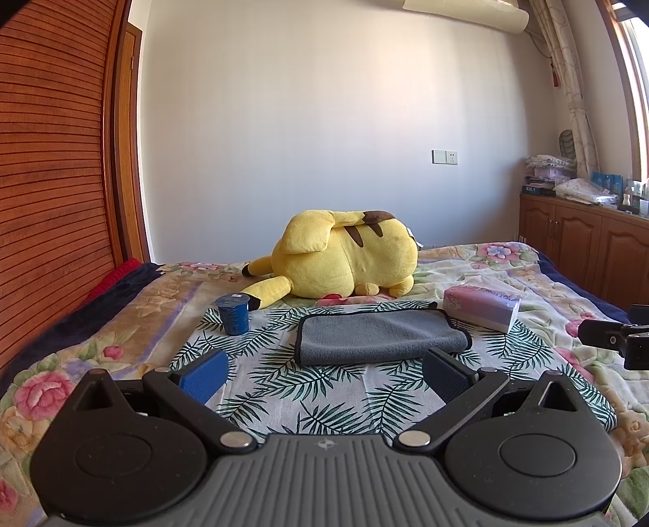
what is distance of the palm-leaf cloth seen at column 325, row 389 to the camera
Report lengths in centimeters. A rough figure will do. Around 40 centimeters
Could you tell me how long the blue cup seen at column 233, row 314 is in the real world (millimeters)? Around 79 millimeters
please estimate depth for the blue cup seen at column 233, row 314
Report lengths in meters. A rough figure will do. Around 0.53 meters
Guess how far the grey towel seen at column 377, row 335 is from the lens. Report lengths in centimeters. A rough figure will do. Around 52 centimeters
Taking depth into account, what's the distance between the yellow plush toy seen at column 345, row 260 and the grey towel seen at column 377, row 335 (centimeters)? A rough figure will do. Around 27 centimeters
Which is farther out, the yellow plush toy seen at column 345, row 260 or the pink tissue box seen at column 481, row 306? The yellow plush toy
